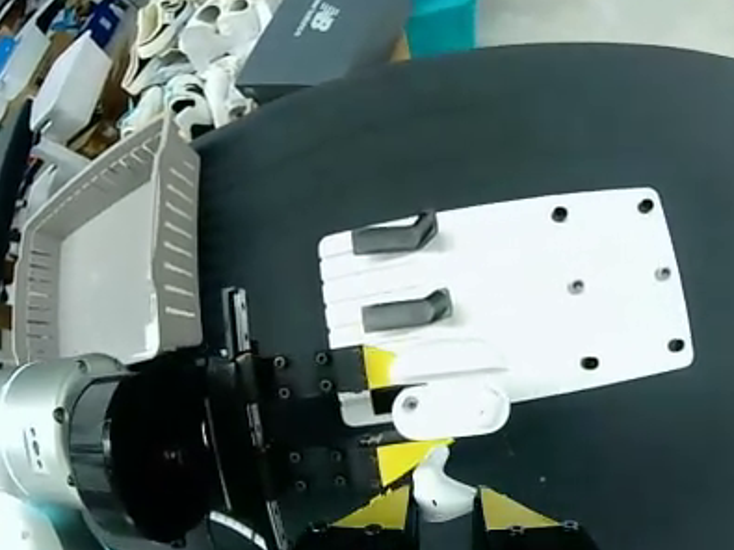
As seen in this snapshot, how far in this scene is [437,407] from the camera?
0.153m

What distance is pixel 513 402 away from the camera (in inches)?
10.63

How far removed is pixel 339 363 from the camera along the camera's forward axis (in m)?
0.168

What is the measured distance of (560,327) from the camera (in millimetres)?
271

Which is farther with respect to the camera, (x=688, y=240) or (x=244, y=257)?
(x=244, y=257)

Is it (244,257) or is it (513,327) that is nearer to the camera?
(513,327)

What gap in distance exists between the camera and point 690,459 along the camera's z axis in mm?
220

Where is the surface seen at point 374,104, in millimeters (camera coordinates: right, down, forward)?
(1, -170, 366)

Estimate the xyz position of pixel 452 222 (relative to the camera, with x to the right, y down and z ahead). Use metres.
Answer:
(0.068, -0.044, 0.311)

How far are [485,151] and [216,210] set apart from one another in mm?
272

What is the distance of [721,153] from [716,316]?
0.177m

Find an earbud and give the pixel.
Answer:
[439,484]

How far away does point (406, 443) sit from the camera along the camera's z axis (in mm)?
159

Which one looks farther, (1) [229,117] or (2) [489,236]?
(1) [229,117]

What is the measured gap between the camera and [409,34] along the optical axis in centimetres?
100.0

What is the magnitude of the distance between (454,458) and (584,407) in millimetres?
113

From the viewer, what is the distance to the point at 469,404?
5.93 inches

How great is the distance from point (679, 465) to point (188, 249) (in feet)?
1.650
